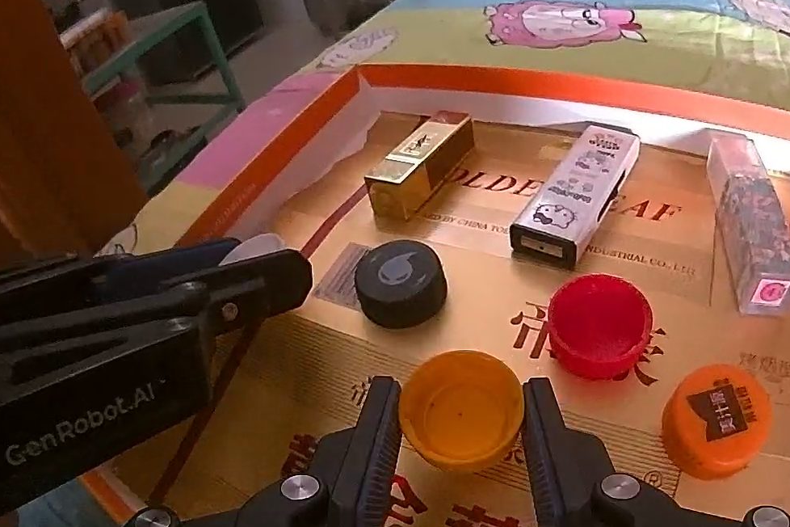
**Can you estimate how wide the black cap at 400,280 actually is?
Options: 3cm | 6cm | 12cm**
3cm

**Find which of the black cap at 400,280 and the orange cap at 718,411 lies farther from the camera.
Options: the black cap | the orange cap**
the black cap

